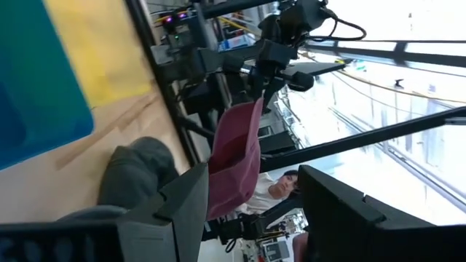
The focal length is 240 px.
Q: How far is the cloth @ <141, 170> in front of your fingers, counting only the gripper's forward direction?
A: roughly 19.2 cm
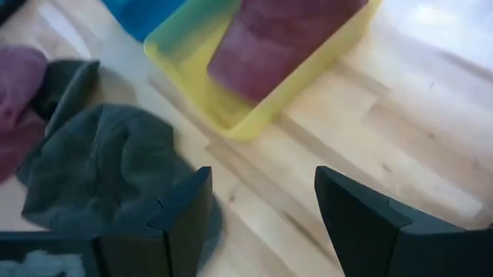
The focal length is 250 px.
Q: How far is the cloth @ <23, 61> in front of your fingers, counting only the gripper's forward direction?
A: roughly 28.9 cm
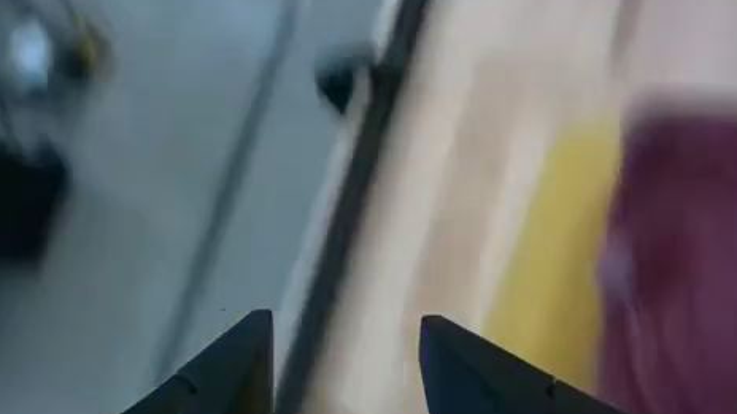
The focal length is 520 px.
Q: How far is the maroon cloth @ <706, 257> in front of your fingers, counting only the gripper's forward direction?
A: roughly 12.9 cm
